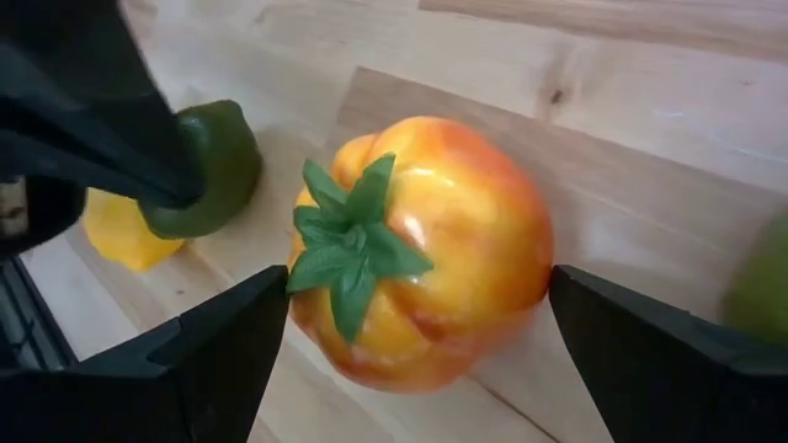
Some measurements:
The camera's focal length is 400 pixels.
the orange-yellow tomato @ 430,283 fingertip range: 1.5 cm
